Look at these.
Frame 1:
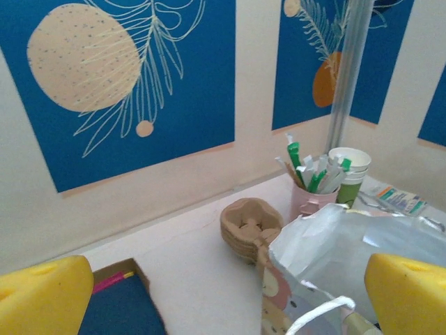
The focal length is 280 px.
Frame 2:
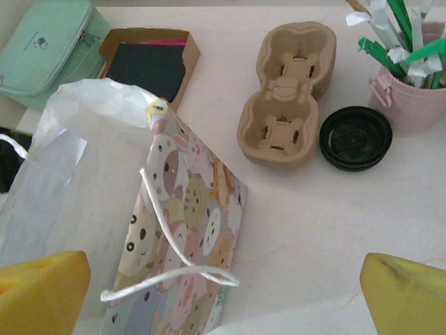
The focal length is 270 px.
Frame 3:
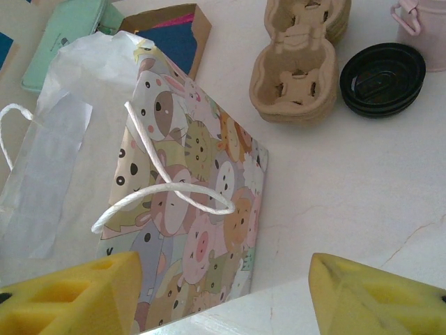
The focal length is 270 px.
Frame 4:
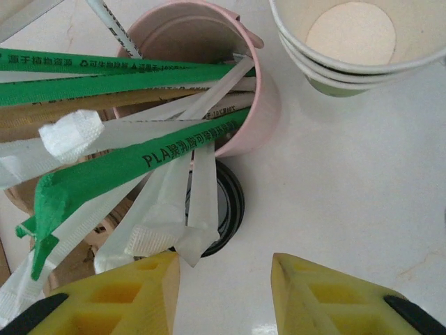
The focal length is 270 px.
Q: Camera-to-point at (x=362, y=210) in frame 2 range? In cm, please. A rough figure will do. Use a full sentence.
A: In camera coordinates, the point at (x=362, y=210) in frame 2 has a depth of 38 centimeters.
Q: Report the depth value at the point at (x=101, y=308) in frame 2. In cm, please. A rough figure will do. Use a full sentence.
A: The point at (x=101, y=308) in frame 2 is at a depth of 31 centimeters.
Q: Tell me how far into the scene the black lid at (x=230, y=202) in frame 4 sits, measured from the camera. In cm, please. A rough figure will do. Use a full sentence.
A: Measured from the camera, the black lid at (x=230, y=202) in frame 4 is 23 centimeters away.
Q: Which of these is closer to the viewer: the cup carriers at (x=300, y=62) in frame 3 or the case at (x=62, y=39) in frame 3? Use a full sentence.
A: Of the cup carriers at (x=300, y=62) in frame 3 and the case at (x=62, y=39) in frame 3, the lower depth value goes to the cup carriers.
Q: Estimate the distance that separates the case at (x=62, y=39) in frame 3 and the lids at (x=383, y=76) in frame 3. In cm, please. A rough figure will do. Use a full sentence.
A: The real-world distance between the case at (x=62, y=39) in frame 3 and the lids at (x=383, y=76) in frame 3 is approximately 69 centimeters.
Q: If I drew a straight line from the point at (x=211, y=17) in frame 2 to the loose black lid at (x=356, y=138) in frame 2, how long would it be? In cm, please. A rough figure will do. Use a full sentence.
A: Between the point at (x=211, y=17) in frame 2 and the loose black lid at (x=356, y=138) in frame 2, the distance is 41 centimeters.
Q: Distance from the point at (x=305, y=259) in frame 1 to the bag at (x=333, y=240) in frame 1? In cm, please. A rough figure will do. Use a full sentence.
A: The 3D distance between the bag at (x=333, y=240) in frame 1 and the point at (x=305, y=259) in frame 1 comes to 4 centimeters.
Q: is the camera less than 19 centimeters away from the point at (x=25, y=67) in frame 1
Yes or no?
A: no
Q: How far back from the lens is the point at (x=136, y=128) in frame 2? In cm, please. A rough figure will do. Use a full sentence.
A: Looking through the camera, the point at (x=136, y=128) in frame 2 is about 29 centimeters away.
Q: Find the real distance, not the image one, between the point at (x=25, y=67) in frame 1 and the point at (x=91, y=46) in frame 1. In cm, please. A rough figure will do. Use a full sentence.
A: The distance separating the point at (x=25, y=67) in frame 1 and the point at (x=91, y=46) in frame 1 is roughly 10 centimeters.
